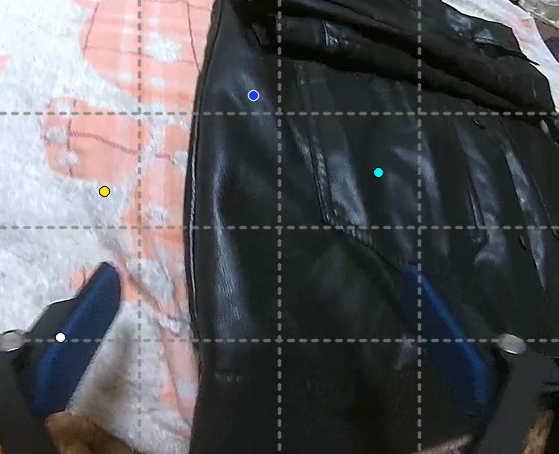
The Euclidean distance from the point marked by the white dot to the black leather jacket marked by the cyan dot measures 17.6cm.
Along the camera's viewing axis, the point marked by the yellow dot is 14.7cm out.
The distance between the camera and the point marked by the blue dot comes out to 18.8cm.
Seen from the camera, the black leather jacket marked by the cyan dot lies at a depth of 19.8cm.
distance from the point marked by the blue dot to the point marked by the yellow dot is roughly 9.6cm
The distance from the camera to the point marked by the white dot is 7.3cm.
